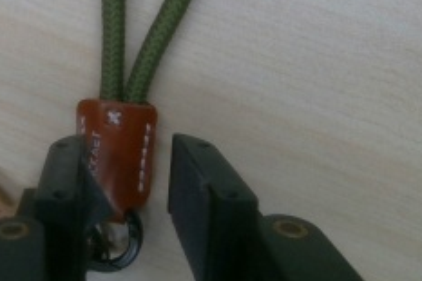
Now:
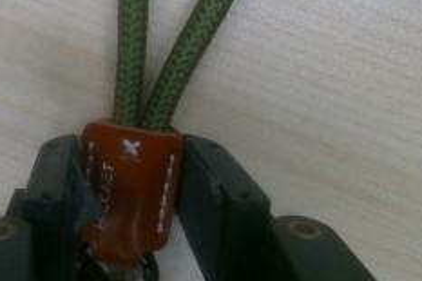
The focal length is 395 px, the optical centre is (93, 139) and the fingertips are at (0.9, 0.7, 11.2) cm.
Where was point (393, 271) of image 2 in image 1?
[352, 235]
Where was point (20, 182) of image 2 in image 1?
[28, 153]
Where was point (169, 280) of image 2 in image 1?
[150, 228]
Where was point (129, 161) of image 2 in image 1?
[112, 129]
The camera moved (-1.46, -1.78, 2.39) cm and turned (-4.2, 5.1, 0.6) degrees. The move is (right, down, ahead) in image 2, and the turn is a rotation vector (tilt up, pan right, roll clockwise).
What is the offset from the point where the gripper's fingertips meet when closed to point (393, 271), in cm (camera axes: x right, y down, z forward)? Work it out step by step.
Same point in image 1: (352, 235)
Lens distortion: small
Corrected for the turn = (352, 235) rotated by (4.2, -5.1, -0.6) degrees = (302, 198)
Shift in x = 302 − 393 = -91 px
Pixels from centre = 302 − 93 = 209 px
Depth = (focal length × move right − pixels from centre × move ahead) ÷ shift = (395 × (-1.46) − 209 × 2.39) ÷ (-91) = (-576.7 − 499.51) ÷ (-91) = -1076.21 ÷ (-91) = 11.8 cm
Right of the camera ≈ 9.1 cm
Down from the camera ≈ 4.0 cm
Offset = (right, down, depth) − fingertips = (9.1, 4.0, 11.8) − (0.9, 0.7, 11.2) = (8.2, 3.3, 0.6) cm
Between the fingers? no
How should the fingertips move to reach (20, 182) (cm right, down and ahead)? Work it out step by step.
Same point in image 1: (28, 153)
Lens distortion: small
Corrected for the turn = (28, 153) rotated by (4.2, -5.1, -0.6) degrees = (-9, 125)
Shift in y = 125 − 182 = -57 px
Pixels from centre = 125 − 139 = -14 px
Depth = (focal length × move down − pixels from centre × move ahead) ÷ shift = (395 × (-1.78) − (-14) × 2.39) ÷ (-57) = (-703.1 − (-33.46)) ÷ (-57) = -669.64 ÷ (-57) = 11.7 cm
Right of the camera = (x − centre x) × depth ÷ focal length = (20 − 93) × 11.7 ÷ 395 = -2.2 cm
Down from the camera = (y − centre y) × depth ÷ focal length = (182 − 139) × 11.7 ÷ 395 = 1.3 cm
Offset = (right, down, depth) − fingertips = (-2.2, 1.3, 11.7) − (0.9, 0.7, 11.2) = (-3.1, 0.6, 0.5) cm
Between the fingers? maybe
